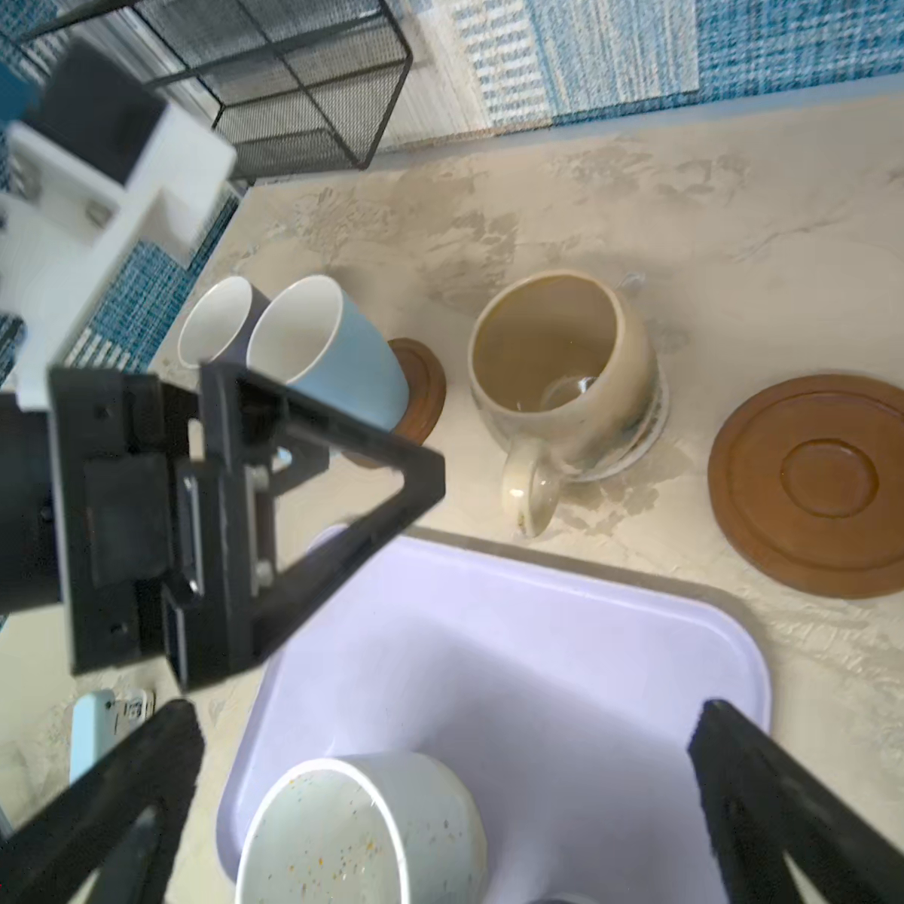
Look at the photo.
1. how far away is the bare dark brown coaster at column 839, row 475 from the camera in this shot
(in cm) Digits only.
25.8
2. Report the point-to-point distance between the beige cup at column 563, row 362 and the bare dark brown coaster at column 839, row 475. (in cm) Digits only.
15.9
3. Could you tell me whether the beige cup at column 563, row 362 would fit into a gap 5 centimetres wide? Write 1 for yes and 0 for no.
0
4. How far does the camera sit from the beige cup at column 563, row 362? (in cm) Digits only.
33.5
